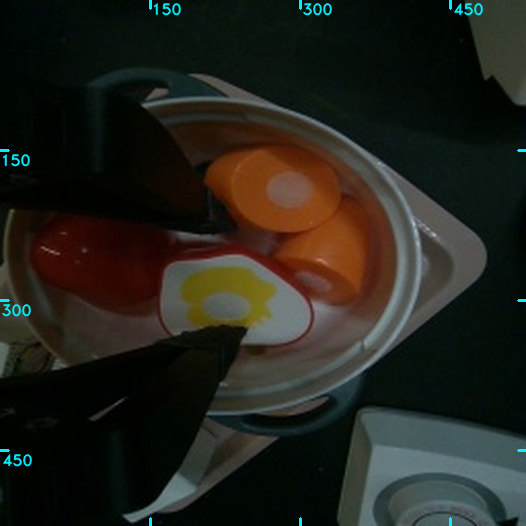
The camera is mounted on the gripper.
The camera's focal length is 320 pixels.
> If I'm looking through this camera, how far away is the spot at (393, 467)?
159 millimeters
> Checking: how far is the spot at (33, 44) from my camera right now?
170 millimeters
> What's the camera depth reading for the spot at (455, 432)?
168 millimeters
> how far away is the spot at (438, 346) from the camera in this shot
174 millimeters
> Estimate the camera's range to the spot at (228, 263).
136 millimeters
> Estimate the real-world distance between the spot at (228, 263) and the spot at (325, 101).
92 millimeters
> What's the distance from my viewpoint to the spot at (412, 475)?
159 millimeters
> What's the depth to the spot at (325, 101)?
162 millimeters
